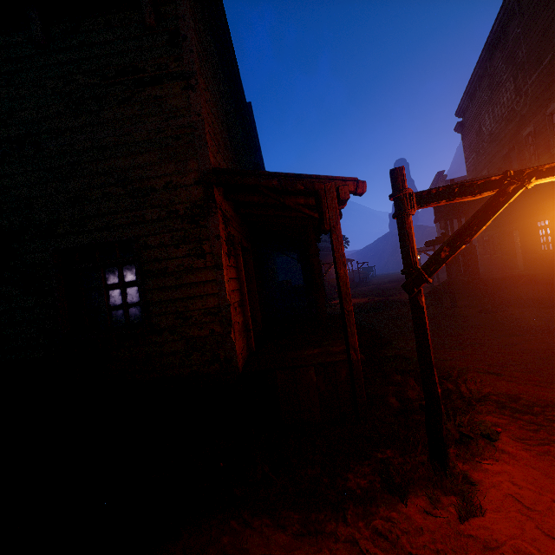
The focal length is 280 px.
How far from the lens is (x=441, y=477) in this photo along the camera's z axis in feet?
9.55

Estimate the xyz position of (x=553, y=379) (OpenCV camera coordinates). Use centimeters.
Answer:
(475, 175, 478)

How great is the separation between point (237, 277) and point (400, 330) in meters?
6.92

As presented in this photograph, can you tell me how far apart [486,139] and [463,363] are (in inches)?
679

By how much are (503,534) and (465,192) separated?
3030mm

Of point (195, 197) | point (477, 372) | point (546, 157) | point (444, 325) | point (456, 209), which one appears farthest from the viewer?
point (456, 209)

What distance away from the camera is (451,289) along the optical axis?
40.1 feet

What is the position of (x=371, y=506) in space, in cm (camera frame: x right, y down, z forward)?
(94, 228, 276)

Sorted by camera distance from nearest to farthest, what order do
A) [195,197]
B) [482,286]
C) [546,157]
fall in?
[195,197]
[546,157]
[482,286]

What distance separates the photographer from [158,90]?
173 inches

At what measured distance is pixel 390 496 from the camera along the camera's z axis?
2.85 m

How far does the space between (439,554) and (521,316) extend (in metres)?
9.77

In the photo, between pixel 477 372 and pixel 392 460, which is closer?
pixel 392 460

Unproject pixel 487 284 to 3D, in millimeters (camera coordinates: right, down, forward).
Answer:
(9946, 349, 13125)

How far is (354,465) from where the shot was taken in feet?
11.1

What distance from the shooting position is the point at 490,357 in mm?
6105

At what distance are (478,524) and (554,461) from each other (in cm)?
137

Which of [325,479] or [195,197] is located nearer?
[325,479]

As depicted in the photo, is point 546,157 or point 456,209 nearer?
point 546,157

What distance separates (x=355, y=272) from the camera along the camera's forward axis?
1973 inches

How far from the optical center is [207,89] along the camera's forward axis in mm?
5195

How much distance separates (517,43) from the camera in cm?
1216

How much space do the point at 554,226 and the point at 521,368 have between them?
386 inches
